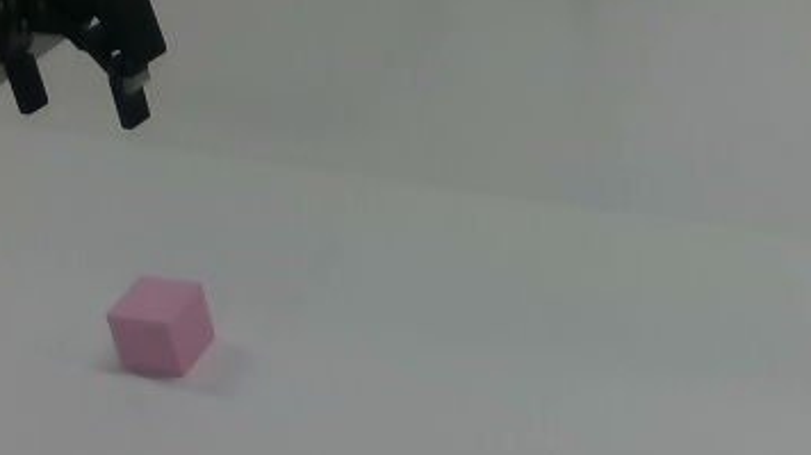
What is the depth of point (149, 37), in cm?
85.5
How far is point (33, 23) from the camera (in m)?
0.876
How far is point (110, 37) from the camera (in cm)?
87.1
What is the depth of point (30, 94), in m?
0.929
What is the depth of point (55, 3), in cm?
84.9
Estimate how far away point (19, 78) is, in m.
0.918
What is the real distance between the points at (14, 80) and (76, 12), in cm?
9.1
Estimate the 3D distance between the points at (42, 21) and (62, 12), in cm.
2.8
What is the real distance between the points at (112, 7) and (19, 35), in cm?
9.9
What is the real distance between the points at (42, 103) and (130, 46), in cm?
12.9
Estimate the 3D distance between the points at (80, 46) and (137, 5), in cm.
4.6
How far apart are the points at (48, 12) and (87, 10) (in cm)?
2.5
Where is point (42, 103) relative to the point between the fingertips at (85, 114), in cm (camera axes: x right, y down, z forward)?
-3.5, -1.0, 2.4
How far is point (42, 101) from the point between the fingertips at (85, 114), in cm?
4.4
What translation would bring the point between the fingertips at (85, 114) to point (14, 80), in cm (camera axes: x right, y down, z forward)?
-4.7, -2.3, 0.2
